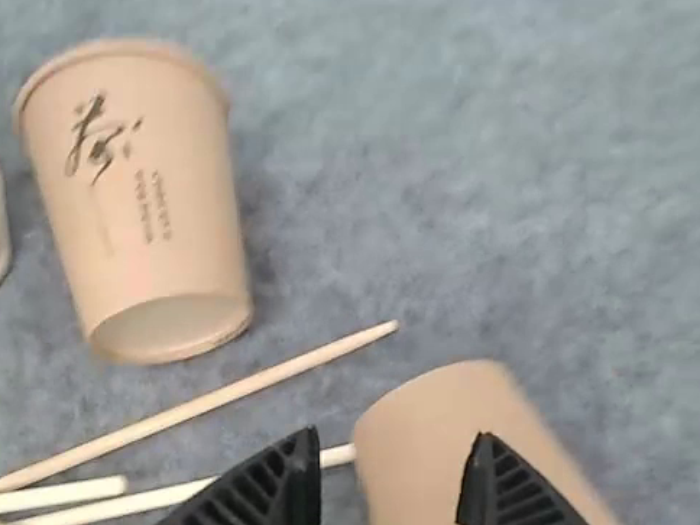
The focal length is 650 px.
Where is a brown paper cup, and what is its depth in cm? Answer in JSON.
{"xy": [120, 119], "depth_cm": 19.9}
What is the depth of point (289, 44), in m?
0.31
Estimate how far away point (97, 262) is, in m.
0.19
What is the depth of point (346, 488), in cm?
21.2
